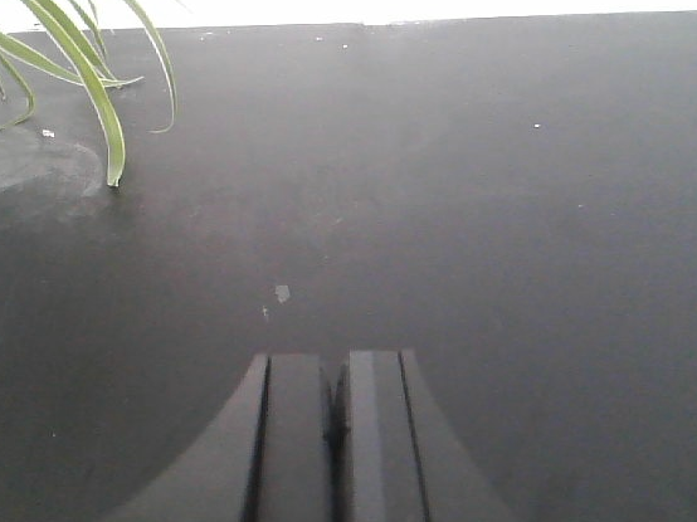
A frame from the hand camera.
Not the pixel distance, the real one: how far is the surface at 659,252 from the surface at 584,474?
17.1 centimeters
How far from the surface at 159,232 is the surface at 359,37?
40.4 centimeters
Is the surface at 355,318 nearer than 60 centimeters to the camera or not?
yes
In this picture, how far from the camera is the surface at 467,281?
35.1 centimeters
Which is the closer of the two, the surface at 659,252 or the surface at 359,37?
the surface at 659,252
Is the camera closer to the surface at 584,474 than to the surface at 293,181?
yes
